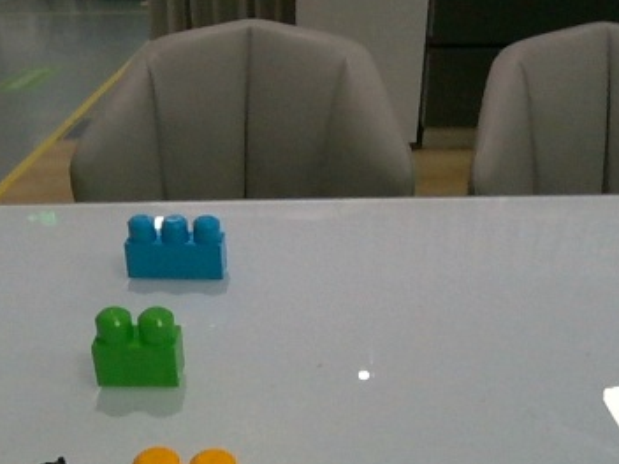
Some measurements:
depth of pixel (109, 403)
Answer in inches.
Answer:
20.1 inches
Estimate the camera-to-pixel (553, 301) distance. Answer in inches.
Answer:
26.3 inches
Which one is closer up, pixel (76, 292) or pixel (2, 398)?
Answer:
pixel (2, 398)
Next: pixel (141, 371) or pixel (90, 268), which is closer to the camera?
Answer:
pixel (141, 371)
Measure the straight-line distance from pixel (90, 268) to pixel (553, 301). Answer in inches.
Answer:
18.0 inches
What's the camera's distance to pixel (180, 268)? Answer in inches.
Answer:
27.0 inches
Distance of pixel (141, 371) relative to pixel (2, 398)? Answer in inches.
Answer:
4.3 inches
